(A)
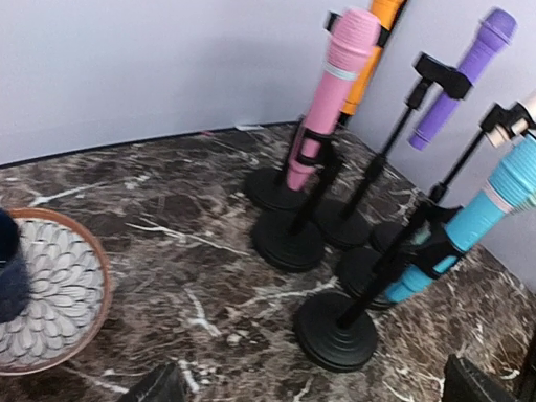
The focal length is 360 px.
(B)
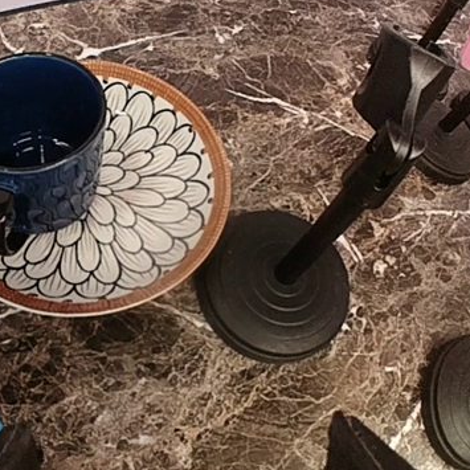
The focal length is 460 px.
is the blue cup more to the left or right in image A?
left
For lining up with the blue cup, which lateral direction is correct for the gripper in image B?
left
